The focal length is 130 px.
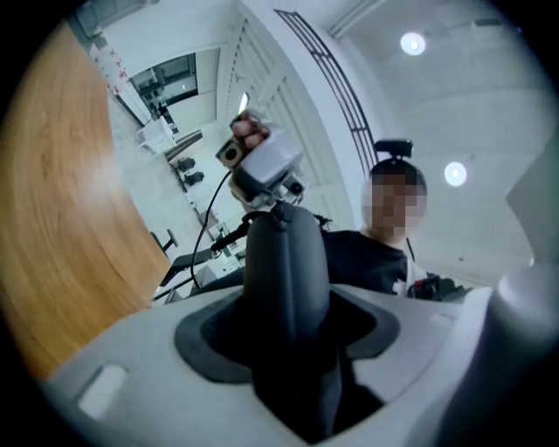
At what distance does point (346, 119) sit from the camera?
4.986 ft

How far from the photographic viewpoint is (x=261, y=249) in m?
0.086

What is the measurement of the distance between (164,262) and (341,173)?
5.787 feet

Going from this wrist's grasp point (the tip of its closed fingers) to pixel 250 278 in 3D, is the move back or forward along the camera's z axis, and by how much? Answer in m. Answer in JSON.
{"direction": "back", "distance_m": 0.025}

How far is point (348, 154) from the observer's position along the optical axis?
4.841 feet

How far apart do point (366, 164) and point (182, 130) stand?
557.2 cm

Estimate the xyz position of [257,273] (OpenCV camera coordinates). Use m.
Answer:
(-0.018, 0.034, 0.082)

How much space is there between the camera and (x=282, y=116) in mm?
1879

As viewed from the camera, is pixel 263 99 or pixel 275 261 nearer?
pixel 275 261

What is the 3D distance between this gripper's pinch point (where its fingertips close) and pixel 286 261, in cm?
4.2

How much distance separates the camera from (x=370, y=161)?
1851mm

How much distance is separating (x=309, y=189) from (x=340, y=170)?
0.865 m

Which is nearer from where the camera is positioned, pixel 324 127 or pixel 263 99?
pixel 324 127

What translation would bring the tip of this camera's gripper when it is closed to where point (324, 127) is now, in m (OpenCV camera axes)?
(0.430, -1.103, 1.151)

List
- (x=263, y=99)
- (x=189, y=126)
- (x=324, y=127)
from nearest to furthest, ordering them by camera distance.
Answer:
(x=324, y=127) → (x=263, y=99) → (x=189, y=126)

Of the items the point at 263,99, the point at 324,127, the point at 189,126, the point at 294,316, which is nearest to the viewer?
the point at 294,316

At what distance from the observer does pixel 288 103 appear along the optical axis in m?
1.617

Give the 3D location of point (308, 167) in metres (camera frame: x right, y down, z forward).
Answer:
(0.392, -0.911, 2.092)

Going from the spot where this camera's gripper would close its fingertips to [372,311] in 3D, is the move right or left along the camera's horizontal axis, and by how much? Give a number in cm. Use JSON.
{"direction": "right", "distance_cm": 4.2}

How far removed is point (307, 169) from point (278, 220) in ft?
7.528

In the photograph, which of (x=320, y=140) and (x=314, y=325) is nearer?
(x=314, y=325)

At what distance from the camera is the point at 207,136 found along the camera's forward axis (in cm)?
402.6

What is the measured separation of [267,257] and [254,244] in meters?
0.015

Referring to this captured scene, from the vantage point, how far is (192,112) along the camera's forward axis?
9.478 feet

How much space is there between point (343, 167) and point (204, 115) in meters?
4.885

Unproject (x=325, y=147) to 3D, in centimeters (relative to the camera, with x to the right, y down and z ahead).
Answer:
(48.6, -89.5, 144.3)

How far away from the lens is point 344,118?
1355mm
